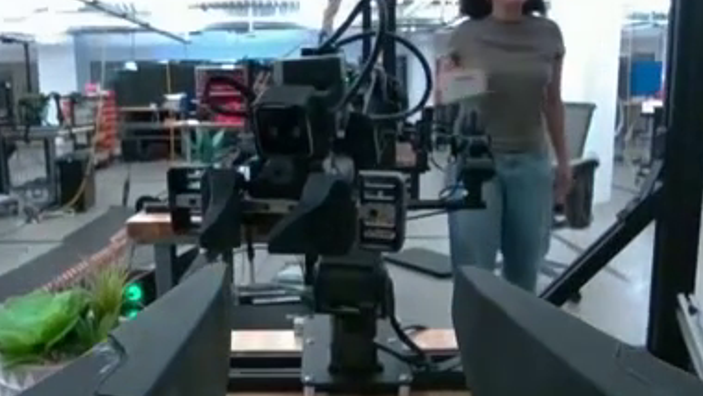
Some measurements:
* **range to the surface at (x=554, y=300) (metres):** 0.72
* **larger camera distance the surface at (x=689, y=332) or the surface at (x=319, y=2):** surface at (x=319, y=2)
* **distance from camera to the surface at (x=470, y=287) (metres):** 0.10
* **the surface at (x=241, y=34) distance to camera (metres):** 5.42
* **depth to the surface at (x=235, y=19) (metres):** 5.35
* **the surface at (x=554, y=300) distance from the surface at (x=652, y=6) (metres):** 4.97
